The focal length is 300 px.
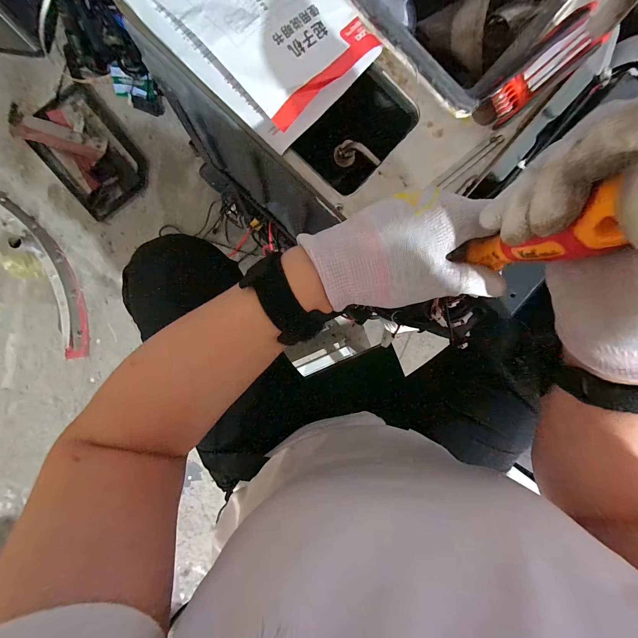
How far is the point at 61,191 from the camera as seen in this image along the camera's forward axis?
2.547 feet

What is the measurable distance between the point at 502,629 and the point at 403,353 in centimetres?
81.1

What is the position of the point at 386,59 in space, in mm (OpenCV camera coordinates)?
(62, -241, 275)

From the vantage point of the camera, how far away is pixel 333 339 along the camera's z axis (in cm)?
89.2

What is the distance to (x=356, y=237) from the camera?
17.2 cm

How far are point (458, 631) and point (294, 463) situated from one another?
178 mm

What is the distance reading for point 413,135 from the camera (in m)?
0.28

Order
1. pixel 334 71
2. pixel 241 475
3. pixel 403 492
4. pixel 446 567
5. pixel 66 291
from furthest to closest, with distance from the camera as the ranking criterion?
pixel 66 291
pixel 241 475
pixel 334 71
pixel 403 492
pixel 446 567

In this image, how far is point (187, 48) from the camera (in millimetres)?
254

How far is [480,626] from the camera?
0.13 meters

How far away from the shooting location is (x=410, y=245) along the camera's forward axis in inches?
6.66

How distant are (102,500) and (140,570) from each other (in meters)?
0.05

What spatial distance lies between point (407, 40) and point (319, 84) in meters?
0.10

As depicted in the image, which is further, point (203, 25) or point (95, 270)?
point (95, 270)

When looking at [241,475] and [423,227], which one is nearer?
[423,227]

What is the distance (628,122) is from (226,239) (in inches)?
33.15

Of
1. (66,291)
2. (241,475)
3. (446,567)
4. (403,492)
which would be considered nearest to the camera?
(446,567)

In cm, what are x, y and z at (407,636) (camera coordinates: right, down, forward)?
(3.7, 13.4, 12.6)

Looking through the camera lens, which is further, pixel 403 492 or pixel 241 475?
pixel 241 475

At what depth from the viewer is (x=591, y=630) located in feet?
0.43

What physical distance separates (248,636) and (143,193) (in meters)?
0.96

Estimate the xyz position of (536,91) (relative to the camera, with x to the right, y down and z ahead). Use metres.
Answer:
(0.196, -0.206, 0.269)

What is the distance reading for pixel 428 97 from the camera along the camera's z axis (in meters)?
0.28
